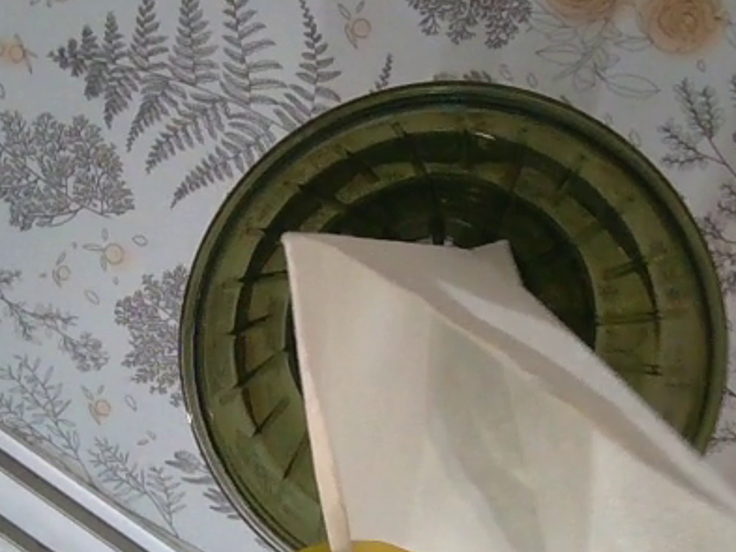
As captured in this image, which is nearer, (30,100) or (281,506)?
(281,506)

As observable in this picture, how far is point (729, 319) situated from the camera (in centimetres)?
30.7

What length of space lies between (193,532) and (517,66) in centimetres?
25.2

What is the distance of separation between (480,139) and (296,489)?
8.3cm

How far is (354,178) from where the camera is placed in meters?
0.151

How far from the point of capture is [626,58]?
11.66 inches

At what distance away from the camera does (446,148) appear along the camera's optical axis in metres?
0.146

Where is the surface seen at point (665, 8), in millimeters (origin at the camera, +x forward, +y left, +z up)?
(293, -116, 105)

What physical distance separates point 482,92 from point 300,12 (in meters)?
0.189

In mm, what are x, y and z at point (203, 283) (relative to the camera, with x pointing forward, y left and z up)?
(143, 33, -2)

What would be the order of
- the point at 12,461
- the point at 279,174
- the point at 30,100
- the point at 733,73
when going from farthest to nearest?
the point at 12,461 → the point at 30,100 → the point at 733,73 → the point at 279,174

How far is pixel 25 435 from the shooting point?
0.336m

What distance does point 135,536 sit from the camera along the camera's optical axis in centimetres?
33.9

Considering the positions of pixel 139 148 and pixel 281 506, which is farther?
pixel 139 148

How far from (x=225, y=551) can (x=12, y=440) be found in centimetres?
11.4

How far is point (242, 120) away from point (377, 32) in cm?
6.7

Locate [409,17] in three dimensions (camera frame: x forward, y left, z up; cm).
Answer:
(29.9, -1.6, 10.4)

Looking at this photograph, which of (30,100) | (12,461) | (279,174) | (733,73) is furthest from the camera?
(12,461)

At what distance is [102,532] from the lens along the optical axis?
340 mm

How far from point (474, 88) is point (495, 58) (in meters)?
0.175

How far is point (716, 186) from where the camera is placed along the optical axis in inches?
11.83

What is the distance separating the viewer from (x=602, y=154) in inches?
5.39
